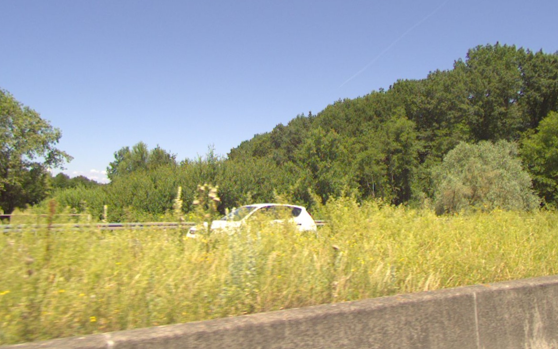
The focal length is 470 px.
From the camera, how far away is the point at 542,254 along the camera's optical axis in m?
4.83

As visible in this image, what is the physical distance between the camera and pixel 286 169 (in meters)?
46.9

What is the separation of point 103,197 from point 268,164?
17.5 m

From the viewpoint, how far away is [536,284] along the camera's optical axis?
150 inches

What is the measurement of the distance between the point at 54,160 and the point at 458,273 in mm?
45671

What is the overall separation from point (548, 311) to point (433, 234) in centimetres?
155

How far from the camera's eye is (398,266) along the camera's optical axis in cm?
348

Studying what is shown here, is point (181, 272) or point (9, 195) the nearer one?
point (181, 272)

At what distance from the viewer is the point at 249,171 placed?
42.2 meters

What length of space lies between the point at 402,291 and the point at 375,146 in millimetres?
69277

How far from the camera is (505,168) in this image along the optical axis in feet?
178

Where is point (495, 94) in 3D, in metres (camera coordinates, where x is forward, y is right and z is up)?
(75.83, 33.87, 11.94)

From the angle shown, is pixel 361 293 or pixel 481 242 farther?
pixel 481 242

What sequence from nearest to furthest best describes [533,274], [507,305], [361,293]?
[361,293] → [507,305] → [533,274]

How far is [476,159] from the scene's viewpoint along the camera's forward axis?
2018 inches

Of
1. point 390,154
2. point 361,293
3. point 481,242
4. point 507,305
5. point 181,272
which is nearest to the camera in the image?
point 181,272

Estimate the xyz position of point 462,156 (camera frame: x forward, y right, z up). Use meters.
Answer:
(58.19, 22.23, 2.03)

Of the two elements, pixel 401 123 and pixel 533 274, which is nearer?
pixel 533 274

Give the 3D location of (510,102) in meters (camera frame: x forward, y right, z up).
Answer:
(78.15, 37.32, 11.07)

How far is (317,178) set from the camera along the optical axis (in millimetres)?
46683

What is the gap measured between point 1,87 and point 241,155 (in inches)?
865

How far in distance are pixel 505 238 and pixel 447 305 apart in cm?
254

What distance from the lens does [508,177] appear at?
48.7 m
